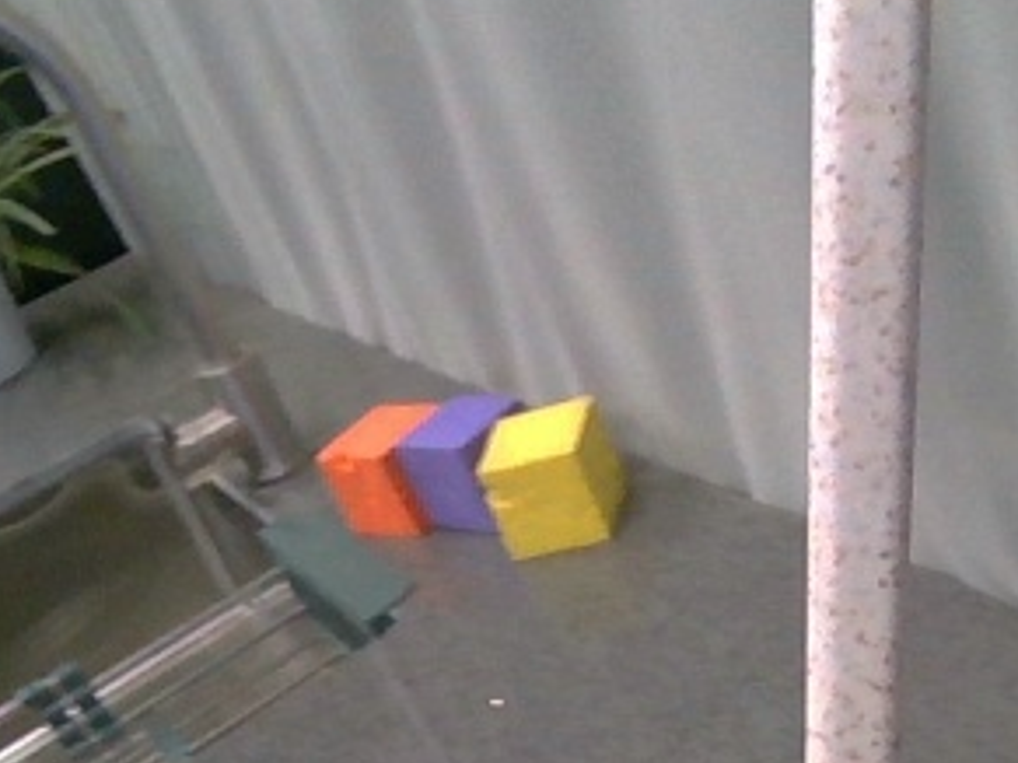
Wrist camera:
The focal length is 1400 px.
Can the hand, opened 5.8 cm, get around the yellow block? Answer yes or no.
no
